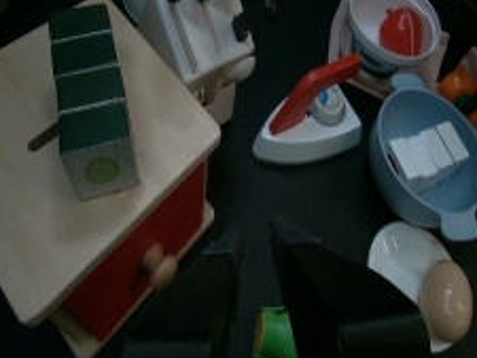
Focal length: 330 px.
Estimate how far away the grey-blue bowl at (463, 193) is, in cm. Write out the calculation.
Real size ≈ 12.9 cm
Edge pixels: (409, 220), (455, 108)
Apparent size = sqrt((455 - 409)^2 + (220 - 108)^2) = 121 px
Depth = focal length * real size / apparent size = 330 * 12.9 / 121 = 35.2 cm
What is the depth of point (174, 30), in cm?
27.2
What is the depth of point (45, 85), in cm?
23.8
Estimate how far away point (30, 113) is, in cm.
22.7
